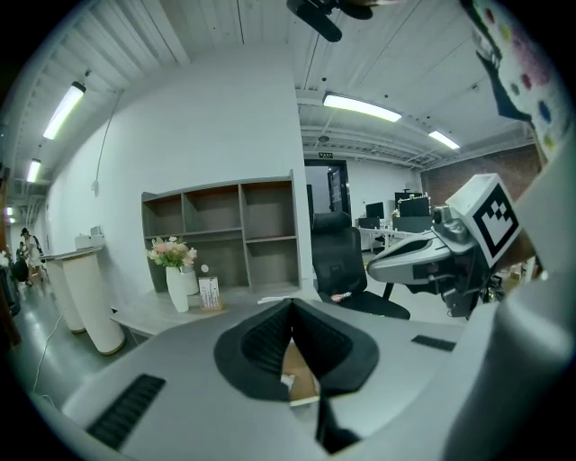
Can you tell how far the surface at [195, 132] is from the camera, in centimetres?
66.4 cm
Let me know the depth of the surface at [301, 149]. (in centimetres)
73.1 cm
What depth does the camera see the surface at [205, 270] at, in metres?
0.726 m
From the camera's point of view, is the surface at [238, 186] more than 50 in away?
No
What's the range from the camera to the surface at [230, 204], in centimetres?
71.4 cm
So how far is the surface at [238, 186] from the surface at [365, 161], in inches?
154.2 in
